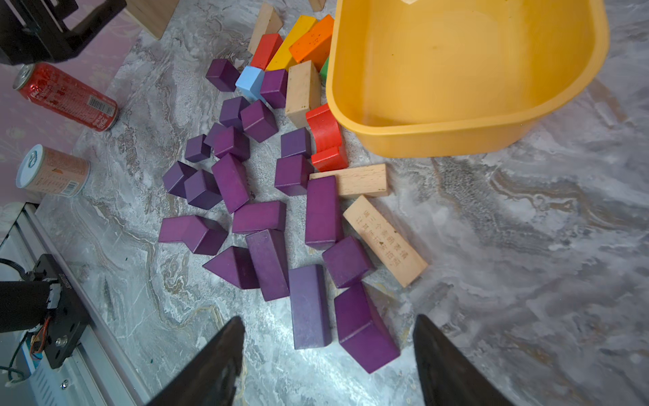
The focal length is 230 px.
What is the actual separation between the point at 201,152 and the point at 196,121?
79 millimetres

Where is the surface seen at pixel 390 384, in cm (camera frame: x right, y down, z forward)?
(5.0, 12.9, 17.1)

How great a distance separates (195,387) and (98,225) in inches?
17.91

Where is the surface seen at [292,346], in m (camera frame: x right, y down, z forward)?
(-0.029, 0.124, 0.206)

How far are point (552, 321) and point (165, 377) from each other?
351 millimetres

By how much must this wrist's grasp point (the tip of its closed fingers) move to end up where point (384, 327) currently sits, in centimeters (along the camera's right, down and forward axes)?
(4.6, 4.1, 8.0)

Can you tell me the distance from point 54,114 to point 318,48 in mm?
626

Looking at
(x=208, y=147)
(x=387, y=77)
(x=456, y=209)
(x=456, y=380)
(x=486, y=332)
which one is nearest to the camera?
(x=456, y=380)

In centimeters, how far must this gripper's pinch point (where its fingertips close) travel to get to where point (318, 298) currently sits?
10.4

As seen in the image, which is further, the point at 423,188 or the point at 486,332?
the point at 423,188

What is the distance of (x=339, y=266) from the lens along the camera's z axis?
181mm

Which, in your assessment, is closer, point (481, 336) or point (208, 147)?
point (481, 336)

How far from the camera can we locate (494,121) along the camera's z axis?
0.13 metres

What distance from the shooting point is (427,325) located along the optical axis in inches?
3.26

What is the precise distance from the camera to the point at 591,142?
164mm

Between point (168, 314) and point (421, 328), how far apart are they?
0.30 meters

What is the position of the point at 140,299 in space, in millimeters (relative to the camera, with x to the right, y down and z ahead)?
(-237, 120, 293)

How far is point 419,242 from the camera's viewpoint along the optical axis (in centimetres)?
18.9

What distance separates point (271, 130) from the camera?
0.909 ft

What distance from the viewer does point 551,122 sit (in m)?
0.18

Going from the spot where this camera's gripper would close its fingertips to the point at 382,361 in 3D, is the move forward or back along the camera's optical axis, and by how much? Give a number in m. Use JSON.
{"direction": "forward", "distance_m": 0.077}

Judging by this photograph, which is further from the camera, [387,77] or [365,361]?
[387,77]

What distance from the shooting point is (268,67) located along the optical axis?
30.0 cm

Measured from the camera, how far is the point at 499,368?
0.15m

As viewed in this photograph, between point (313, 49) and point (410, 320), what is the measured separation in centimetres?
27.0

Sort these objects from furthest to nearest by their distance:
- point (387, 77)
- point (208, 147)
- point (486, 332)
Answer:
1. point (208, 147)
2. point (387, 77)
3. point (486, 332)

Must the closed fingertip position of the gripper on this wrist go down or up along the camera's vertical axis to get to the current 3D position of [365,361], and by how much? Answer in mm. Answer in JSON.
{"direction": "down", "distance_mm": 63}
